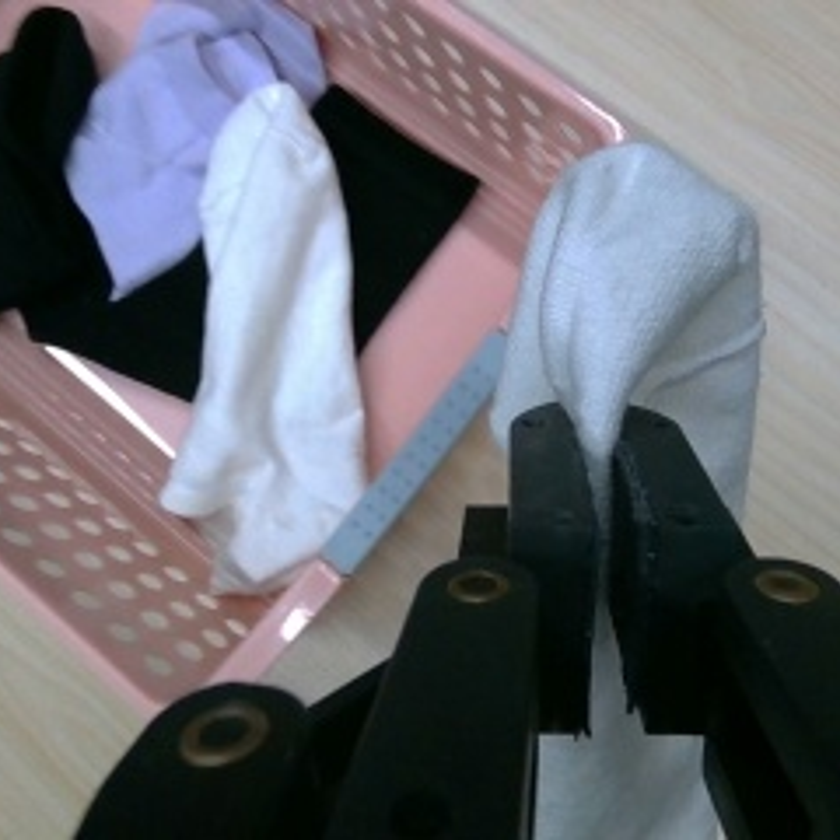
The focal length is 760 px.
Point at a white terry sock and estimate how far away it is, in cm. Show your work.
Location: (267, 481)
Endpoints: (262, 89), (262, 589)
Size in the image = 589 - 89 = 500 px
Actual size ≈ 18.2 cm
Depth = focal length × actual size / size in the image = 760 × 18.2 / 500 = 27.7 cm
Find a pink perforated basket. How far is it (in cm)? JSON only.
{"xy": [19, 463], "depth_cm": 26.4}
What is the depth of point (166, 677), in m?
0.217
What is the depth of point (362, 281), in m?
0.287
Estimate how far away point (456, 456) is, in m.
0.288
